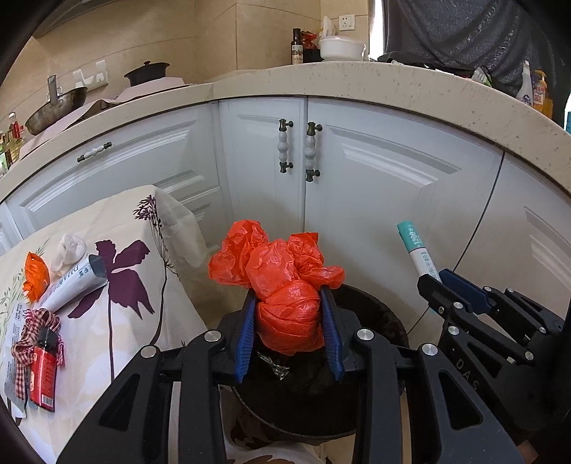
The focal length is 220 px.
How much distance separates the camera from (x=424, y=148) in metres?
0.237

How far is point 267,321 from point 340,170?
0.340 m

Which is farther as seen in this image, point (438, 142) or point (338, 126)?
point (338, 126)

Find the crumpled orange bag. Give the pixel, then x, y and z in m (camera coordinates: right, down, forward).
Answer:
[281,282], at (-0.003, 0.021, 0.106)

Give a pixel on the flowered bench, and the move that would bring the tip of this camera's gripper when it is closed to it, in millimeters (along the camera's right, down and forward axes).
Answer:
(142, 228), offset (-175, -48, 91)

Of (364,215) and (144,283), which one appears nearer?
(144,283)

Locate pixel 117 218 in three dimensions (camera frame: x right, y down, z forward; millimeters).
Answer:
(-243, -30, 240)

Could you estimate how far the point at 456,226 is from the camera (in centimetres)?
24.4

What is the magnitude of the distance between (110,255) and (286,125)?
0.379 m

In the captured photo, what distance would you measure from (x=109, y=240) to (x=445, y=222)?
1.480ft

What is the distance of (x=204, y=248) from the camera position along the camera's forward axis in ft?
1.687

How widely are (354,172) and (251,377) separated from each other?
15.20 inches

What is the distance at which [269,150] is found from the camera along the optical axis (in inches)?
19.85

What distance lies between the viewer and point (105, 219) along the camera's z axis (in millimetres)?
243

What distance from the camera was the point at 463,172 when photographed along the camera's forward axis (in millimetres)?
207

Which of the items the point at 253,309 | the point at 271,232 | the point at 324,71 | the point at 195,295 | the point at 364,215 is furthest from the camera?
the point at 271,232

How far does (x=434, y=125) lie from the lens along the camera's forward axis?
0.688 ft

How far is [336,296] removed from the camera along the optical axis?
0.379 m

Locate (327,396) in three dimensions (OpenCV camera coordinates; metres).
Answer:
(0.072, 0.288, 0.321)
